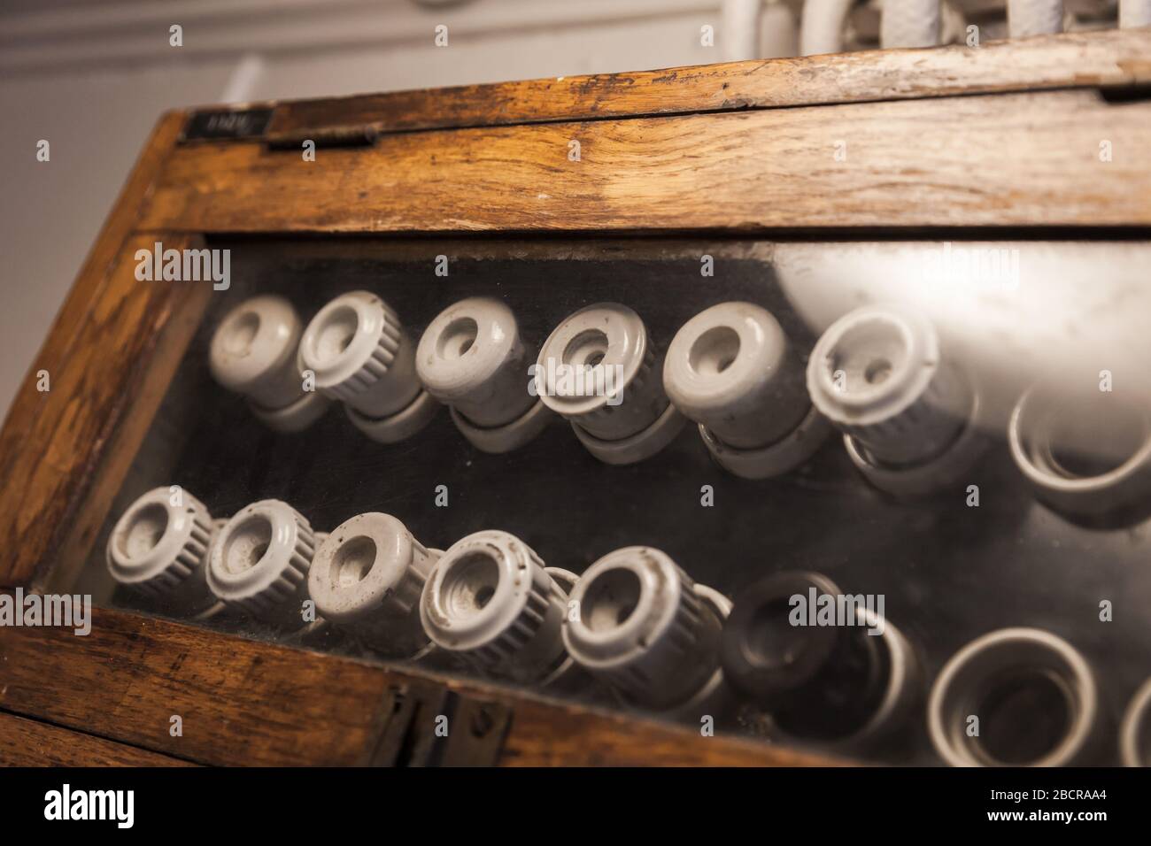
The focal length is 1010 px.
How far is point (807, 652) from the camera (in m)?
0.271
